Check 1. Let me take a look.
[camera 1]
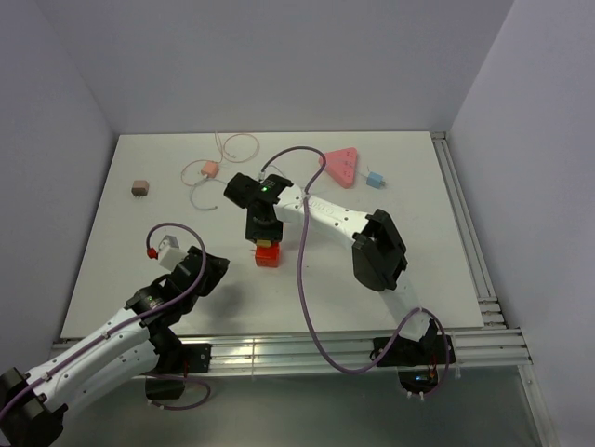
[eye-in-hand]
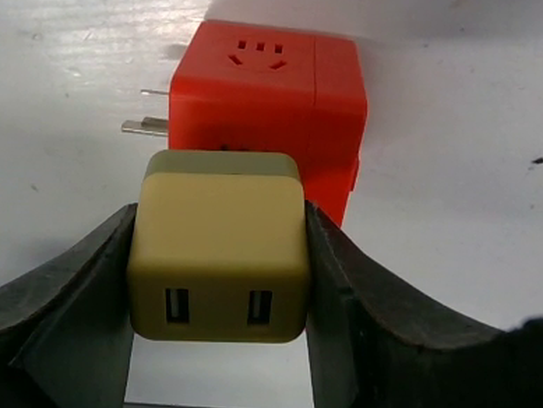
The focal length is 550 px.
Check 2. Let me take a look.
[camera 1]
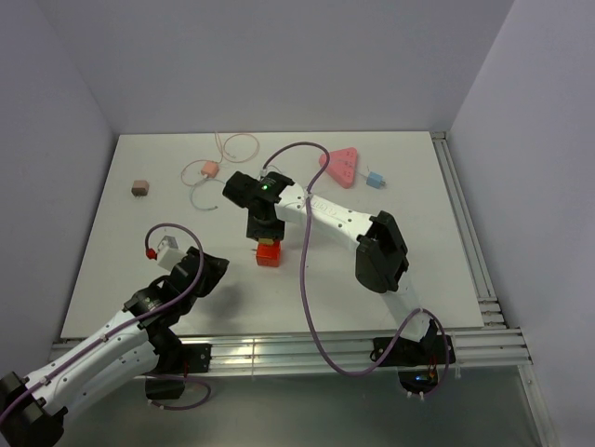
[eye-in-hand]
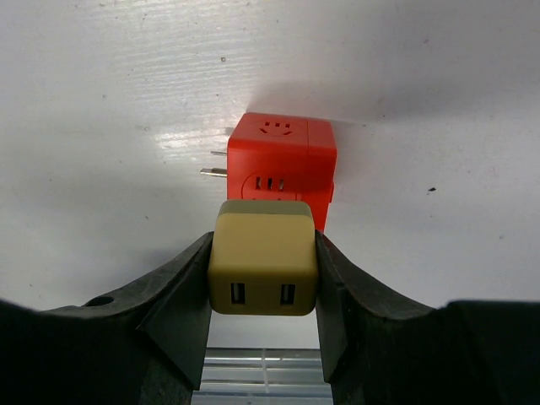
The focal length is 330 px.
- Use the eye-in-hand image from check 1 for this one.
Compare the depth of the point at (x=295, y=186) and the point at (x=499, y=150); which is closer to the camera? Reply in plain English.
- The nearer one is the point at (x=295, y=186).
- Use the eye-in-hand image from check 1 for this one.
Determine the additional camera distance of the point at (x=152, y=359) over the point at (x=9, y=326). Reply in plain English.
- Approximately 25.3 centimeters.
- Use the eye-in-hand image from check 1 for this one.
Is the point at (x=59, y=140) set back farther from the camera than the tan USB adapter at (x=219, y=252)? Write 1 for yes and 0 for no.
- 1
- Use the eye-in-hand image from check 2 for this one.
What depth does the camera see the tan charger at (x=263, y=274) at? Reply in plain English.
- About 11.8 centimeters.
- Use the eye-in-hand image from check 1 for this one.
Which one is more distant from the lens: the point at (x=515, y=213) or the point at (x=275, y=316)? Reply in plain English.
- The point at (x=515, y=213) is deeper.
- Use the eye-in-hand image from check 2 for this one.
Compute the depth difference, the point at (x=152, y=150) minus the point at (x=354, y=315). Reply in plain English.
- Roughly 17.2 centimeters.
